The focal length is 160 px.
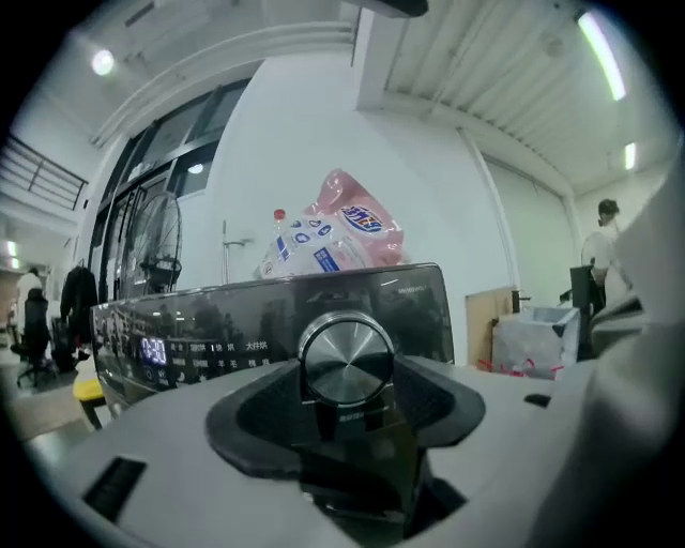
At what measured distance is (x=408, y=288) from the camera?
12.5cm

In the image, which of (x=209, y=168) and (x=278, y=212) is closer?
(x=278, y=212)

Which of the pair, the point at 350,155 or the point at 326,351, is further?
the point at 350,155

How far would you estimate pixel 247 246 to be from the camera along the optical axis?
2.707 ft

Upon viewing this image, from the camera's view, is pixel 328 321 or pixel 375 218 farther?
pixel 375 218

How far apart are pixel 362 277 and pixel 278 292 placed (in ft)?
0.201

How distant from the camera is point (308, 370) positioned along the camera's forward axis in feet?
0.280

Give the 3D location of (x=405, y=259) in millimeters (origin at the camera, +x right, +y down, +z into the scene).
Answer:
(95, -28, 246)

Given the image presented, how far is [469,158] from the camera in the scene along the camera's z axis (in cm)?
110.2

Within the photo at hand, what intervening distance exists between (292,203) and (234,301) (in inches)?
36.23

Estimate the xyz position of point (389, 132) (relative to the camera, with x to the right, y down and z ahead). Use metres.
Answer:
(0.351, -1.164, 1.007)

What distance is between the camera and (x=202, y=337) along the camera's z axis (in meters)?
0.093

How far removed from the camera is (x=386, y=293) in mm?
121

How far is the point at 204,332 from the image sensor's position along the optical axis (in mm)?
94

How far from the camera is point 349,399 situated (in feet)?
0.281

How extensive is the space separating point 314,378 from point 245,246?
94.9cm

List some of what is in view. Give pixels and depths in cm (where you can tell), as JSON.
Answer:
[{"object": "lit display", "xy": [154, 350]}, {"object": "pink detergent bag", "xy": [344, 229], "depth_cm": 22.6}, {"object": "dial", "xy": [346, 359], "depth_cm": 8.8}]

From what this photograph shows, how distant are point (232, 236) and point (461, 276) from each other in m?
1.454
